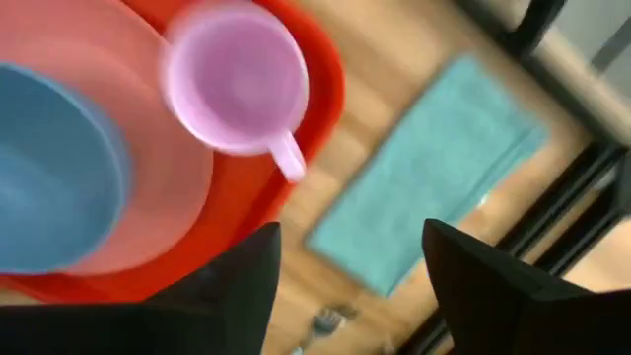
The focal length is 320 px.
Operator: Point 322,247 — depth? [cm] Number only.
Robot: 32.7
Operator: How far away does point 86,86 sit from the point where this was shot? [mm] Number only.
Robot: 263
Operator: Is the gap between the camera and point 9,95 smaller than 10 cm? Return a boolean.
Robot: false
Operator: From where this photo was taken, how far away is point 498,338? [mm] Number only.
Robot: 68
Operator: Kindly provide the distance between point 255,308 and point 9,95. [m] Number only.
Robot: 0.264
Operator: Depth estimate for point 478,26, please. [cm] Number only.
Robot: 28.3
